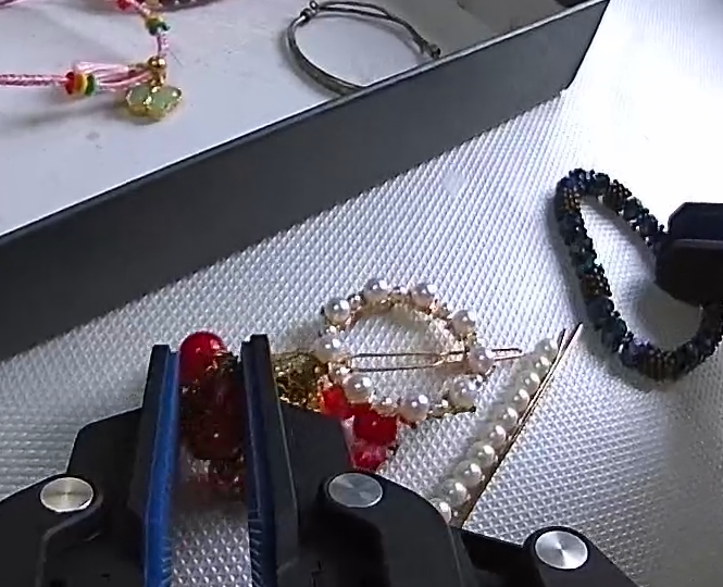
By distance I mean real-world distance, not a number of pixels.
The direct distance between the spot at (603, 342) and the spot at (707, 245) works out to 41 mm.
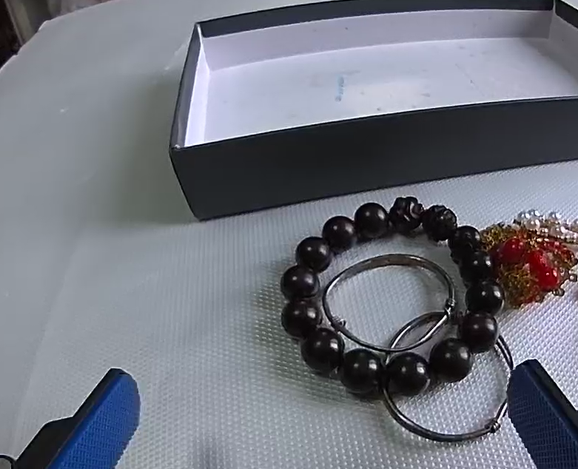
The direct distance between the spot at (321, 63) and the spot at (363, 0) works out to 59 mm.
